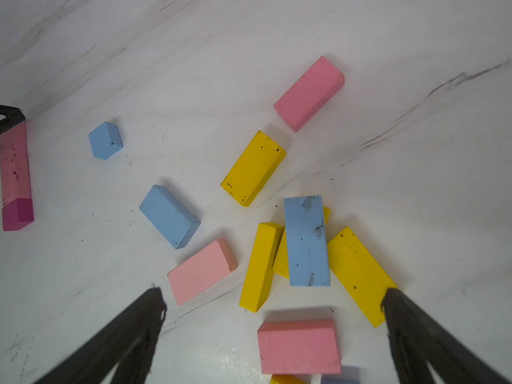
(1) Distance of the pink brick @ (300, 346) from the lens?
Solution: approximately 171 mm
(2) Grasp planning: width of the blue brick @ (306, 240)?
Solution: approximately 29 mm
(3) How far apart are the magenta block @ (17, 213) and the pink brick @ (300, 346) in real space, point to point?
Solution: approximately 363 mm
